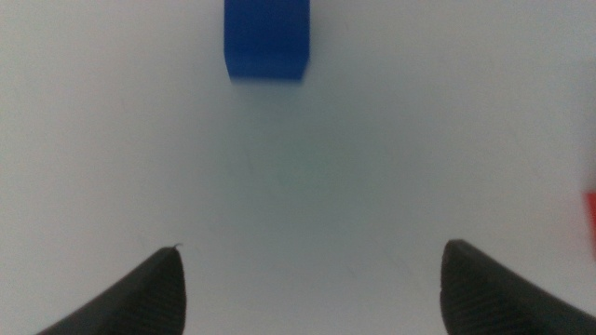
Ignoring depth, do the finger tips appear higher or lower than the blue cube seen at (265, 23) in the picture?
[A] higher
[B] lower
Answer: B
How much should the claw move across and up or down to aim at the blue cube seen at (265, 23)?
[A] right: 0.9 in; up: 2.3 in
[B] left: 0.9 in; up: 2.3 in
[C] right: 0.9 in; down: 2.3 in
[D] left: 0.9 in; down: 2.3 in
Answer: B
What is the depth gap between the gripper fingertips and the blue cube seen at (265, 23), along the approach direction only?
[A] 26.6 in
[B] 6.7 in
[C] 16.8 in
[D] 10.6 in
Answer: B
